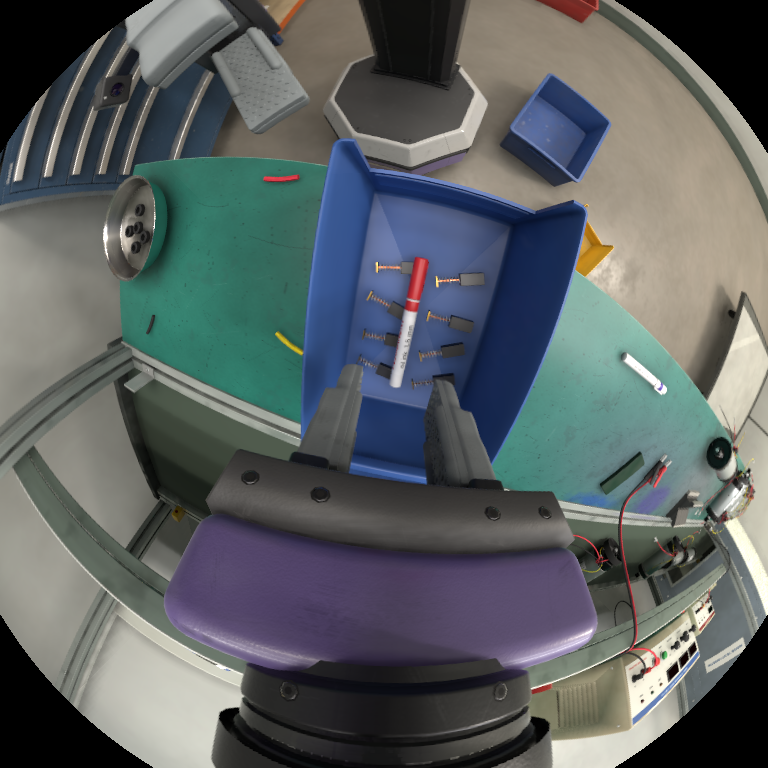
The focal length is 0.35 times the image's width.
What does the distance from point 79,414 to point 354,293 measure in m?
1.398

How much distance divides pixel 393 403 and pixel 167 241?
37.8 centimetres

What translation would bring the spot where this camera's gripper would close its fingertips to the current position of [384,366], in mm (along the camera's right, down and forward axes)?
(-6, -24, 134)

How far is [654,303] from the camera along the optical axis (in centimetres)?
82.0

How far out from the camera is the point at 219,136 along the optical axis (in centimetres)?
69.1

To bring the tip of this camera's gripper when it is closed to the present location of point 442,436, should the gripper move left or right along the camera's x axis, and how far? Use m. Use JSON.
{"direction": "right", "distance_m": 0.017}

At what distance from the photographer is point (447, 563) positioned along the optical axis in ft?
0.151

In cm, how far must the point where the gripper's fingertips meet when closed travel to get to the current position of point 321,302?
7.6

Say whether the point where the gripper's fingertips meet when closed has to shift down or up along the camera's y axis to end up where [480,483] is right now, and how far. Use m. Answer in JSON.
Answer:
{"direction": "down", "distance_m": 0.027}

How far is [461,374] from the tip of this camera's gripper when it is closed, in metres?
0.159

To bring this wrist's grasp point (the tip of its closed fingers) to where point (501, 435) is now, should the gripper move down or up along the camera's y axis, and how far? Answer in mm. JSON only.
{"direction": "down", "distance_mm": 32}

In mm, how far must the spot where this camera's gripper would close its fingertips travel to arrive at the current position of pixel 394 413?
147

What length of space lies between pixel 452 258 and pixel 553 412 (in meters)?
0.232

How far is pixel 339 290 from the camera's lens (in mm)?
201

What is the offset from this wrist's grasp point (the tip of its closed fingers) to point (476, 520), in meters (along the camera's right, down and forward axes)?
(0.016, 0.028, -0.096)

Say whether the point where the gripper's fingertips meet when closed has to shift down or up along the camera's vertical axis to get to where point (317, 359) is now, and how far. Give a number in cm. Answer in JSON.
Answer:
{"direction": "up", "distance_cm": 2.3}

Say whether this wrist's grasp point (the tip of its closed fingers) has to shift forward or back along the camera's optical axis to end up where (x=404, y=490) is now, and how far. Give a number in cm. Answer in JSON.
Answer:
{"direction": "back", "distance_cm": 9.0}

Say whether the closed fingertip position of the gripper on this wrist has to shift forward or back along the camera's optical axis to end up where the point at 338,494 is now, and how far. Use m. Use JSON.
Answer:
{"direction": "back", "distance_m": 0.094}

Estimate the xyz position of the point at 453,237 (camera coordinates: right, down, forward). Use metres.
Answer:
(0.066, -0.139, 0.225)

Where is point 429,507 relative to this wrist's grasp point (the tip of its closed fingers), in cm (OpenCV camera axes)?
(0.5, 2.4, -9.4)
